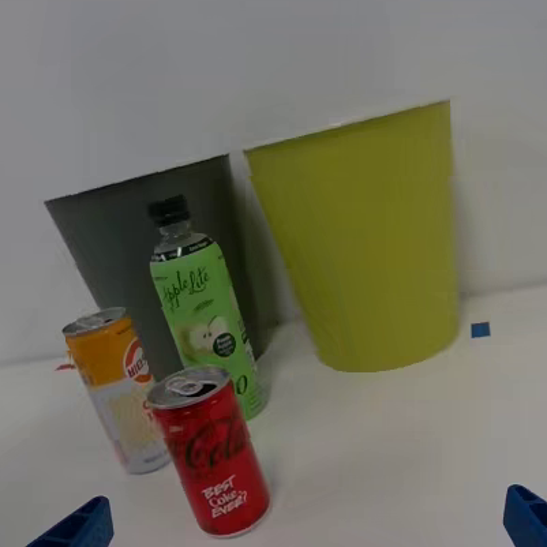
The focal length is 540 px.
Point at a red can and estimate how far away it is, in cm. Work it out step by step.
Pixel: (210, 453)
Endpoints: (180, 371), (249, 530)
Apparent size = √((249 - 180)² + (530 - 371)²) = 173 px
Physical size ≈ 11.4 cm
Distance = focal length · physical size / apparent size = 540 · 11.4 / 173 = 35.6 cm
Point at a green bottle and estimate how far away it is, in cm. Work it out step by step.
Pixel: (202, 317)
Endpoints: (166, 321), (237, 299)
Apparent size = √((237 - 166)² + (321 - 299)²) = 74 px
Physical size ≈ 6.3 cm
Distance = focal length · physical size / apparent size = 540 · 6.3 / 74 = 46.0 cm
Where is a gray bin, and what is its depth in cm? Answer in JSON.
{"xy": [135, 236], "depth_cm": 49.6}
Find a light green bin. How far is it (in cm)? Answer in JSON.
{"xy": [366, 236], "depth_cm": 46.4}
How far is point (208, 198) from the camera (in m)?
0.518
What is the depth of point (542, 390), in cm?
42.7
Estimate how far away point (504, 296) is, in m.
0.625
